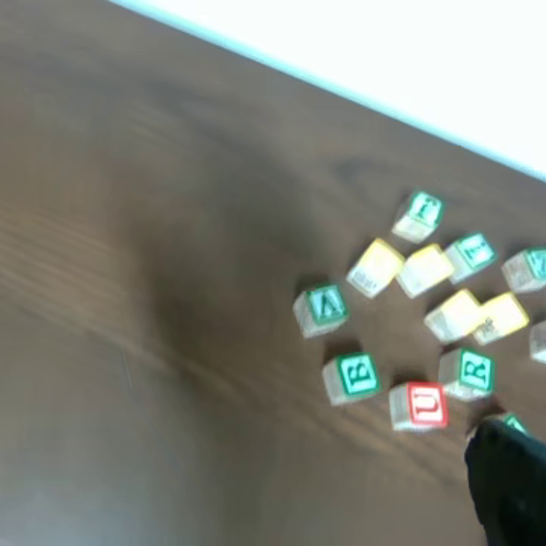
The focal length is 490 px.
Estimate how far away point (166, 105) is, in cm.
48.9
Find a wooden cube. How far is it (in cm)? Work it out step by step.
Position in the image: (351, 379)
Edges: (325, 384), (375, 371)
Size in pixels = sqrt((375 - 325)^2 + (384 - 371)^2) = 52 px
True size: about 3.9 cm
Depth = focal length * true size / size in pixels = 490 * 3.9 / 52 = 36.8 cm
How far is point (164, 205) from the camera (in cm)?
44.1
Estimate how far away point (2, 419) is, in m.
0.348
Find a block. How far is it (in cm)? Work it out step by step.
Position in the image: (378, 266)
Edges: (358, 290), (391, 249)
Size in pixels = sqrt((391 - 358)^2 + (290 - 249)^2) = 53 px
True size: about 4.5 cm
Depth = focal length * true size / size in pixels = 490 * 4.5 / 53 = 41.6 cm
